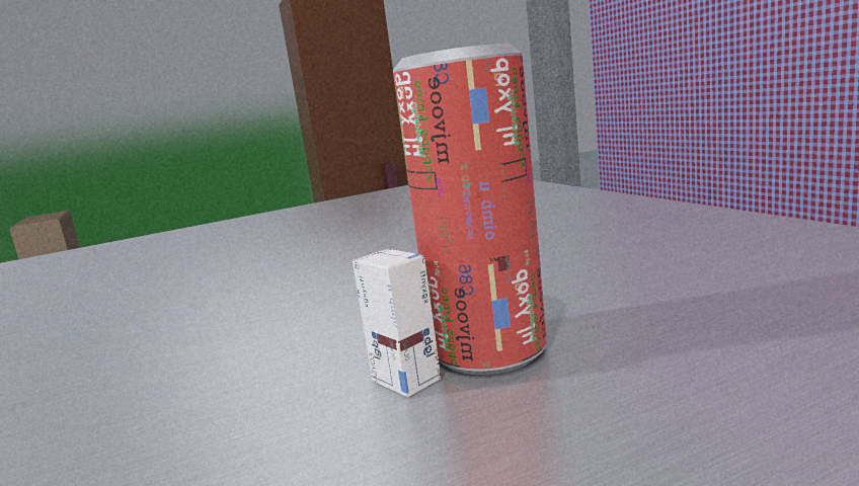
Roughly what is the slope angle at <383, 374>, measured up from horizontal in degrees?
approx. 90 degrees
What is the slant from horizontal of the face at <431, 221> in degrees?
approx. 90 degrees
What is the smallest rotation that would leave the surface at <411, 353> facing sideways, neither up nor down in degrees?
approx. 0 degrees
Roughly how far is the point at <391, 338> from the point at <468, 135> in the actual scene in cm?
approx. 8.7 cm
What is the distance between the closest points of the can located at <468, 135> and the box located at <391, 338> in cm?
approx. 0.5 cm
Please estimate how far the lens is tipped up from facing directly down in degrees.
approx. 76 degrees
